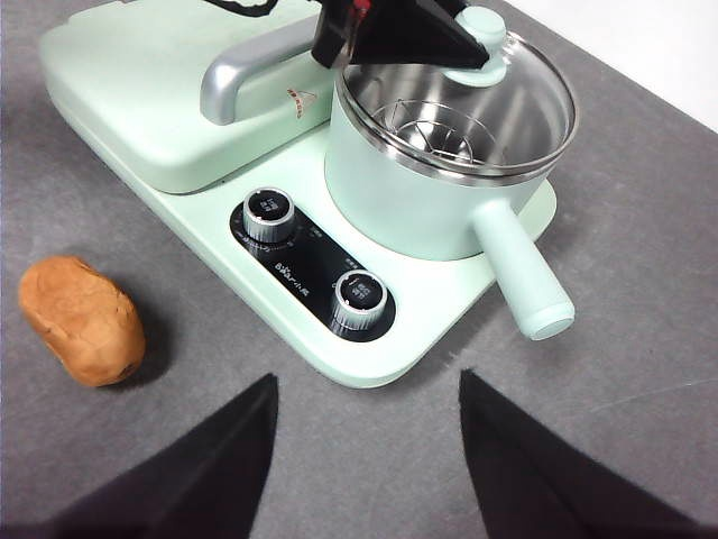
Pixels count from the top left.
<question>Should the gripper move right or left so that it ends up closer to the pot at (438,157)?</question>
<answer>right</answer>
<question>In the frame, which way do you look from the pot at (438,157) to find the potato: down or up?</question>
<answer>down</answer>
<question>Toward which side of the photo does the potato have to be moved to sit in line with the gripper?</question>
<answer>right</answer>
